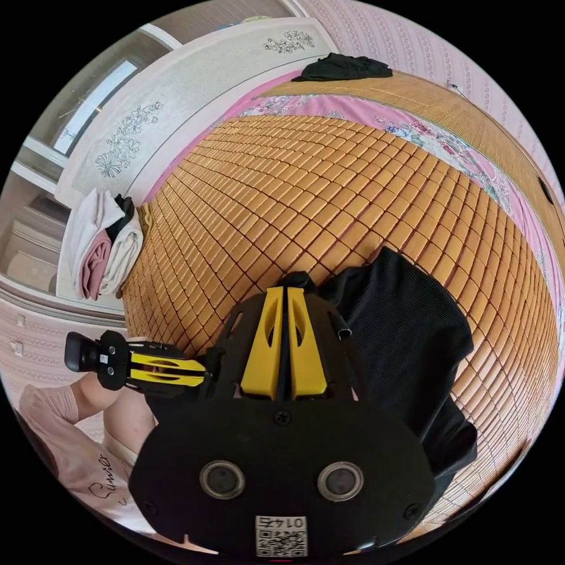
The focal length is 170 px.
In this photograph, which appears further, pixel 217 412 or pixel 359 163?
pixel 359 163

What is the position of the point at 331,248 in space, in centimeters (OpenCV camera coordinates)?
(5.9, -4.8, 19.2)

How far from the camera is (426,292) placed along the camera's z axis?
0.424 feet

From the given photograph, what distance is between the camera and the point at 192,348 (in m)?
0.241

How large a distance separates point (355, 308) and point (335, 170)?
0.211 metres

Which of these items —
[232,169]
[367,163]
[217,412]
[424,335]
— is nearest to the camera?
[217,412]

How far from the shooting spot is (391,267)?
0.149m

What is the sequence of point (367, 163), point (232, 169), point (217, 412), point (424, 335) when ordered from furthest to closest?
1. point (232, 169)
2. point (367, 163)
3. point (424, 335)
4. point (217, 412)

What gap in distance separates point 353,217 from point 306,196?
77 millimetres

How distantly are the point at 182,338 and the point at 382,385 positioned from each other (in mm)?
306

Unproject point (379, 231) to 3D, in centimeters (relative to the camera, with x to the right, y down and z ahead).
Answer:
(11.7, -6.8, 17.4)

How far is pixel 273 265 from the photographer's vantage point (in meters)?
0.214

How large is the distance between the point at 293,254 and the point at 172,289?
0.255 meters

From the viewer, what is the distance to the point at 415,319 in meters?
0.135

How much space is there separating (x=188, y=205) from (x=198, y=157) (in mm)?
251

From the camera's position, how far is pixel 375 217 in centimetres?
17.9

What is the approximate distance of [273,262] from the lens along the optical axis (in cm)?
21.5

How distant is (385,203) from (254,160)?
0.901ft

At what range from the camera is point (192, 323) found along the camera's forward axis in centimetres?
25.0

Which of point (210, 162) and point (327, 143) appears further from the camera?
point (210, 162)

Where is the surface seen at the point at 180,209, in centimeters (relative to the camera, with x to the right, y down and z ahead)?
(-26.9, -20.3, 35.7)

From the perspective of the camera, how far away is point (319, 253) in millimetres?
196

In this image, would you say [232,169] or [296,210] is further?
[232,169]
